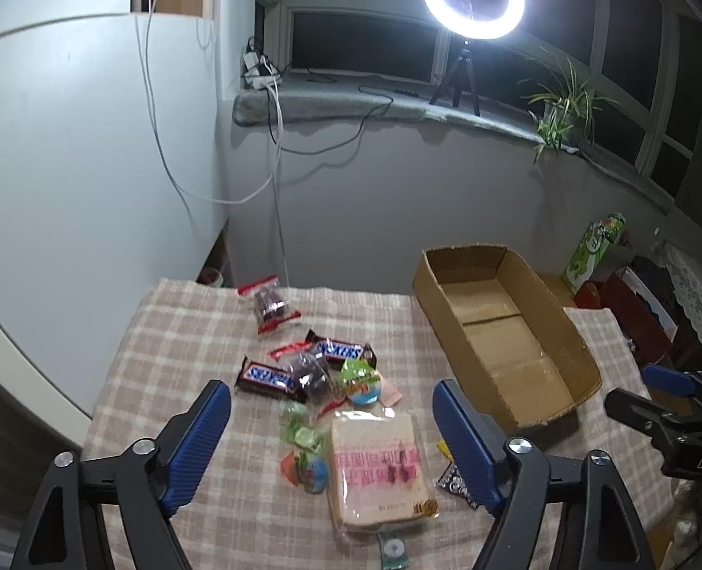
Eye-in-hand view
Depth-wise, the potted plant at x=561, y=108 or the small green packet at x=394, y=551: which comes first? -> The small green packet sits closer.
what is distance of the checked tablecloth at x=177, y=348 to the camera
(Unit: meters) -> The depth is 0.319 meters.
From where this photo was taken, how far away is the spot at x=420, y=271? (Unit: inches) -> About 15.7 inches from the camera.
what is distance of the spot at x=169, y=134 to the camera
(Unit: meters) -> It's roughly 0.392 meters from the lens.
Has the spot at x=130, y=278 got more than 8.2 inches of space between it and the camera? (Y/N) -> Y
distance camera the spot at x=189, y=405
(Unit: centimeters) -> It's about 27.1 centimeters away.
